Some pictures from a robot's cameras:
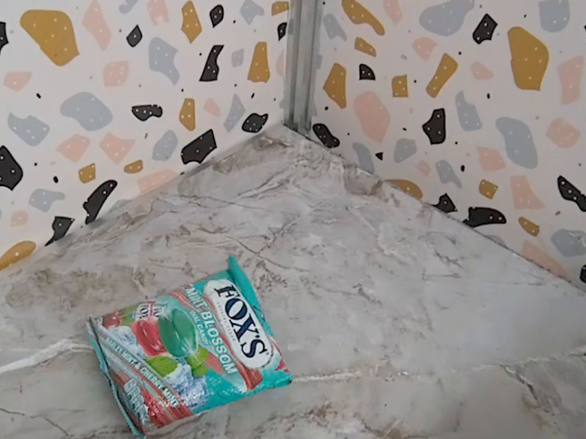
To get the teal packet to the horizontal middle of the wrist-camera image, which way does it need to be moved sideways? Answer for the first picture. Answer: Right
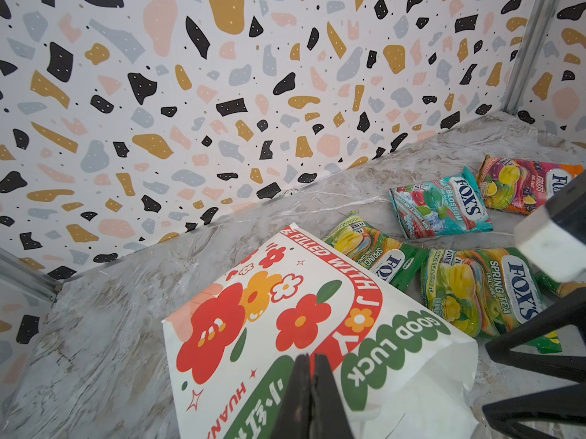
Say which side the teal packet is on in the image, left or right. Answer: Right
